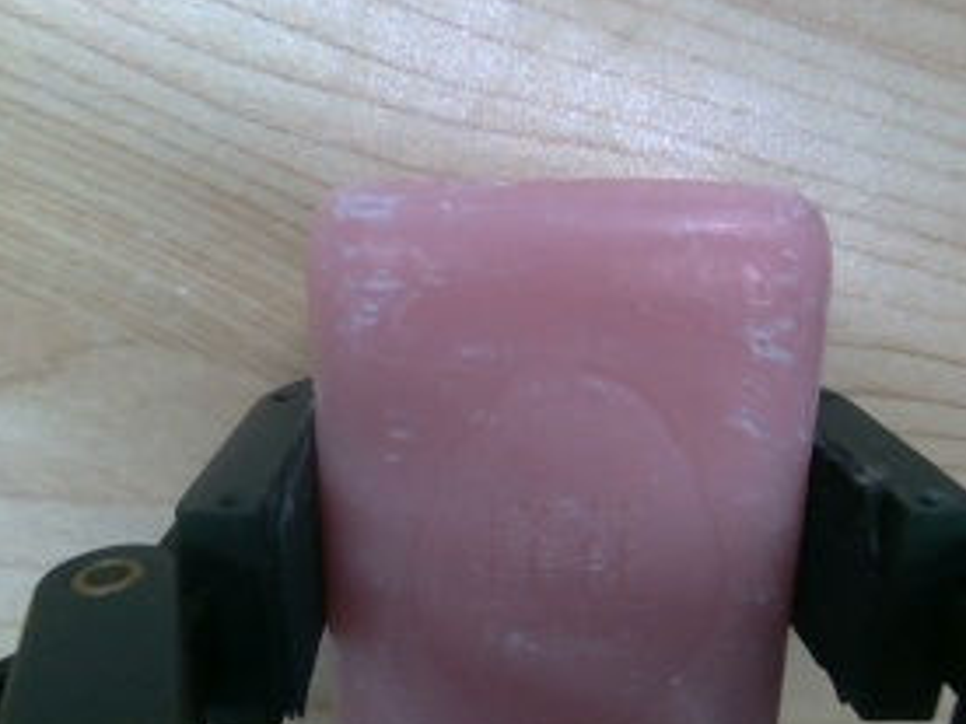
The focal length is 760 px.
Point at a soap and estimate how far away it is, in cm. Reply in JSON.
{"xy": [572, 498], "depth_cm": 7.1}
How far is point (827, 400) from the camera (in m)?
0.10
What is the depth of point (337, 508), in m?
0.08
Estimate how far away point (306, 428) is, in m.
0.08
